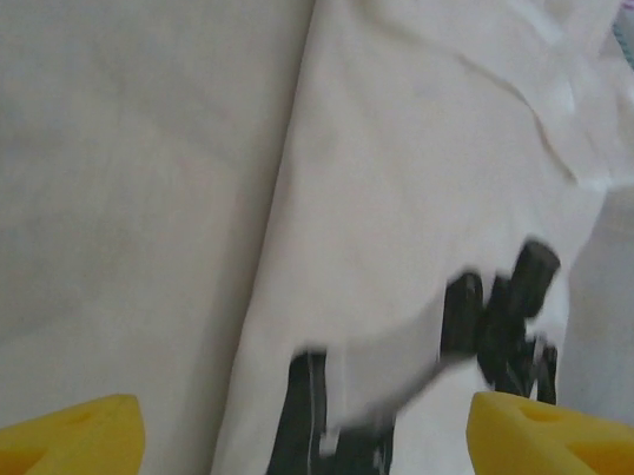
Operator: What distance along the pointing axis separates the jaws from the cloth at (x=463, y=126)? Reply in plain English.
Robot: Roughly 0.149 m ahead of the tips.
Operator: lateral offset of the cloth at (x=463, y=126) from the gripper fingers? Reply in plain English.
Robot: 0.075 m right.
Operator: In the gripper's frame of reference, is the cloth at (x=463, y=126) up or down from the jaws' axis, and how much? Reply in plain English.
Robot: I'd say 0.027 m up.
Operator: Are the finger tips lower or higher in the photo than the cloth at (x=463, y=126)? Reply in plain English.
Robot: In the photo, the finger tips appear lower than the cloth at (x=463, y=126).
